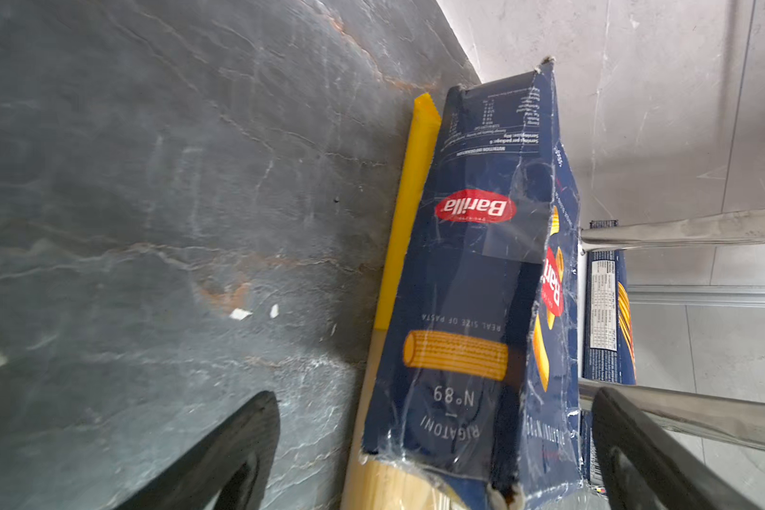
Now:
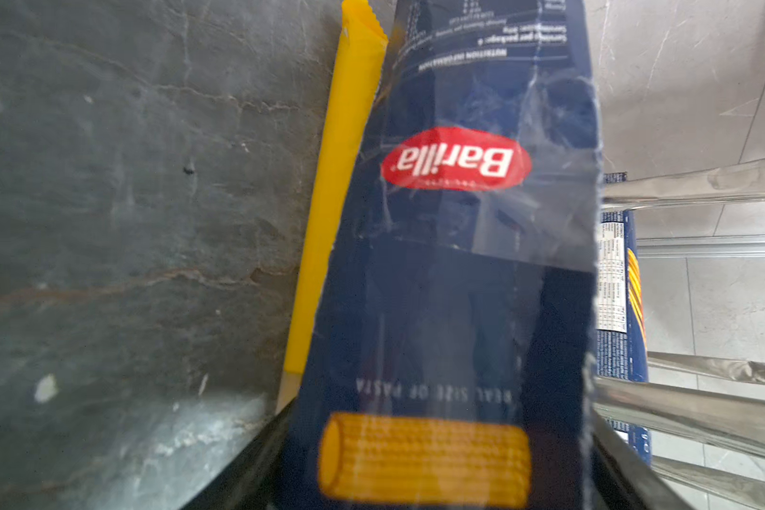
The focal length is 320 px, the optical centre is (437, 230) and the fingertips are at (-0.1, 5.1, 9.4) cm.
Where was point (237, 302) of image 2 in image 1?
[351, 283]
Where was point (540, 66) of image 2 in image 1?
[523, 156]
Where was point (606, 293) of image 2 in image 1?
[600, 318]
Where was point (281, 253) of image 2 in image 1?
[374, 256]
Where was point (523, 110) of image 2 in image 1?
[513, 180]
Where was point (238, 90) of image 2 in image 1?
[360, 155]
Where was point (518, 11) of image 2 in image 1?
[512, 125]
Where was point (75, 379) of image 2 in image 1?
[284, 309]
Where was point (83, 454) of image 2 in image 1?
[284, 352]
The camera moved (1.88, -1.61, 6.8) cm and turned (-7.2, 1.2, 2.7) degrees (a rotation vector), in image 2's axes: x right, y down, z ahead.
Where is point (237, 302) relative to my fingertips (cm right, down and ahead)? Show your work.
Same point in image 1: (351, 283)
Lens distortion: small
Without the rotation = (351, 283) rotated by (7.2, -1.2, -2.7) degrees = (347, 247)
Shift in x = 347 - 237 = 110 px
Pixels from centre = 347 - 437 = -90 px
Depth = (focal length * move right - pixels from centre * move ahead) / shift = (320 * 1.88 - (-90) * 6.8) / 110 = (601.6 - (-612)) / 110 = 1213.6 / 110 = 11.0 cm
Right of the camera ≈ -6.9 cm
Down from the camera ≈ 2.3 cm
Offset = (right, down, depth) - fingertips = (-6.9, 2.3, 11.0) - (-0.1, 5.1, 9.4) = (-6.8, -2.8, 1.6) cm
Is that point where the fingertips would close? no
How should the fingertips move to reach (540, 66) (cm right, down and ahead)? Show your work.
Same point in image 1: (523, 156)
Lens distortion: small
Without the rotation = (523, 156) rotated by (7.2, -1.2, -2.7) degrees = (514, 109)
Shift in y = 109 - 66 = 43 px
Pixels from centre = 109 - 230 = -121 px
Depth = (focal length * move down - pixels from centre * move ahead) / shift = (320 * (-1.61) - (-121) * 6.8) / 43 = (-515.2 - (-822.8)) / 43 = 307.6 / 43 = 7.2 cm
Right of the camera ≈ 2.3 cm
Down from the camera ≈ -3.4 cm
Offset = (right, down, depth) - fingertips = (2.3, -3.4, 7.2) - (-0.1, 5.1, 9.4) = (2.4, -8.5, -2.2) cm
Is that point where the fingertips would close? no
